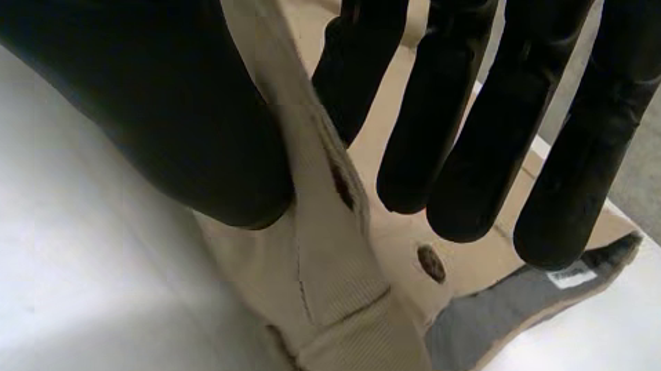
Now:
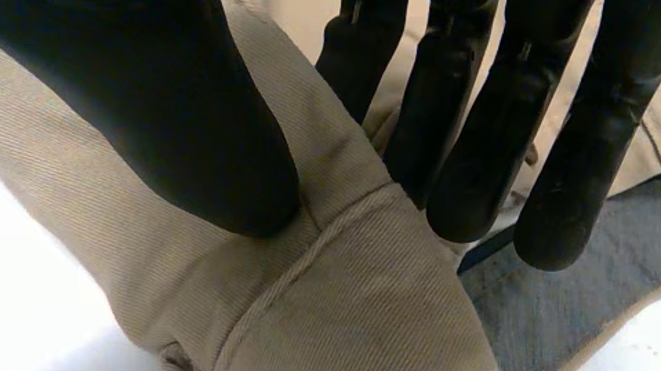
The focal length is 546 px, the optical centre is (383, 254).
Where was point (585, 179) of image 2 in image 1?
on the gripper
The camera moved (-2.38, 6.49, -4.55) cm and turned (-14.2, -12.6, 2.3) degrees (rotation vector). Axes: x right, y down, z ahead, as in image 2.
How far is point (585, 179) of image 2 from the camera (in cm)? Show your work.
Same point in image 1: it moves with the camera, so can't triangulate
Depth: about 11.5 cm
